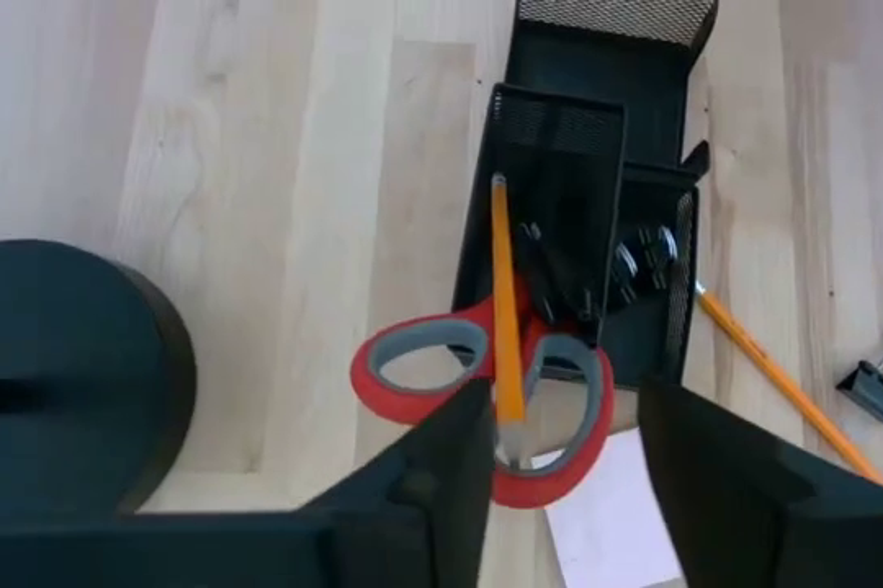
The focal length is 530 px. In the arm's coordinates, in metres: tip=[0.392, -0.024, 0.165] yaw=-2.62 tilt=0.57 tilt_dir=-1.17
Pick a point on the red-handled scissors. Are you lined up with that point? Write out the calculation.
Red-handled scissors: pixel (528, 489)
Spot straight below the gripper: (510, 408)
Gap right in the picture ≈ -0.004 m
Gap up in the picture ≈ -0.022 m
Picture right, in the arm's axes = (cos(yaw), sin(yaw)) = (cos(-2.62), sin(-2.62)) = (-0.867, -0.498)
Picture up, in the arm's axes = (-sin(yaw), cos(yaw)) = (0.498, -0.867)
Move = gap right * picture right + gap up * picture up = -0.004 * (-0.867, -0.498) + (-0.022) * (0.498, -0.867) = (-0.007, 0.021) m
New position = tip + move = (0.392, -0.024) + (-0.007, 0.021) = (0.385, -0.003) m
Distance to move = sqrt((-0.007)^2 + 0.021^2) = 0.022 m
Lined up (within 0.02 m)? 0.022 >= 0.02, so no
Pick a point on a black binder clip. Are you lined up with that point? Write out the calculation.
Black binder clip: pixel (874, 391)
Spot straight below the gripper: (510, 408)
Gap right in the picture ≈ 0.189 m
Gap up in the picture ≈ 0.008 m
Picture right, in the arm's axes = (cos(yaw), sin(yaw)) = (cos(-2.62), sin(-2.62)) = (-0.867, -0.498)
Picture up, in the arm's axes = (-sin(yaw), cos(yaw)) = (0.498, -0.867)
Move = gap right * picture right + gap up * picture up = 0.189 * (-0.867, -0.498) + 0.008 * (0.498, -0.867) = (-0.160, -0.101) m
New position = tip + move = (0.392, -0.024) + (-0.160, -0.101) = (0.232, -0.125) m
Distance to move = sqrt((-0.160)^2 + (-0.101)^2) = 0.189 m
Lined up (within 0.02 m)? 0.189 >= 0.02, so no
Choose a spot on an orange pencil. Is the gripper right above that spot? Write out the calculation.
Orange pencil: pixel (800, 400)
Spot straight below the gripper: (510, 408)
Gap right in the picture ≈ 0.152 m
Gap up in the picture ≈ 0.002 m
Picture right, in the arm's axes = (cos(yaw), sin(yaw)) = (cos(-2.62), sin(-2.62)) = (-0.867, -0.498)
Picture up, in the arm's axes = (-sin(yaw), cos(yaw)) = (0.498, -0.867)
Move = gap right * picture right + gap up * picture up = 0.152 * (-0.867, -0.498) + 0.002 * (0.498, -0.867) = (-0.131, -0.077) m
New position = tip + move = (0.392, -0.024) + (-0.131, -0.077) = (0.261, -0.101) m
Distance to move = sqrt((-0.131)^2 + (-0.077)^2) = 0.152 m
Lined up (within 0.02 m)? 0.152 >= 0.02, so no
